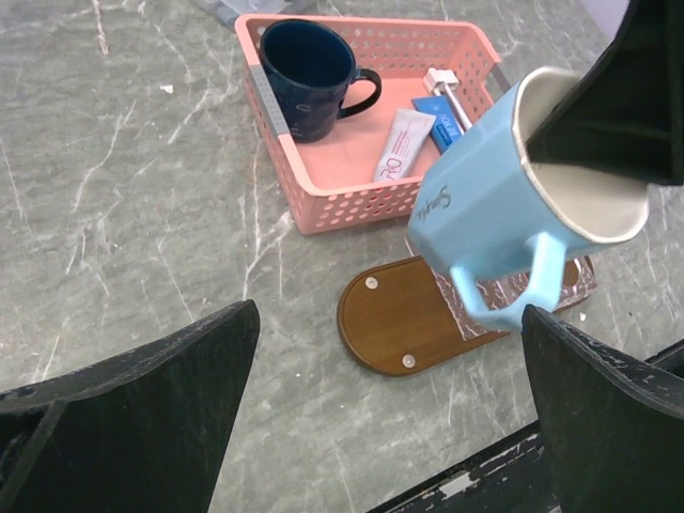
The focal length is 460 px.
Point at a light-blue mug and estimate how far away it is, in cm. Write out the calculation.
Location: (513, 214)
Opposite edges: (466, 132), (576, 256)
Size in pixels = sqrt((576 - 466)^2 + (256 - 132)^2) = 166 px
Physical size ≈ 7.5 cm
Depth = focal length * physical size / size in pixels = 460 * 7.5 / 166 = 20.8 cm
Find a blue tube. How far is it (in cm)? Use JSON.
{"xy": [432, 104], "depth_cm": 57.4}
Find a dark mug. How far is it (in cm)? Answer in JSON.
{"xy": [309, 63], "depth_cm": 47.7}
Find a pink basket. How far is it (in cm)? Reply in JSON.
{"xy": [324, 168], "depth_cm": 48.4}
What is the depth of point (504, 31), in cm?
74.5
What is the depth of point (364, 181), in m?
0.496
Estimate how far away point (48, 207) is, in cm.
36.8
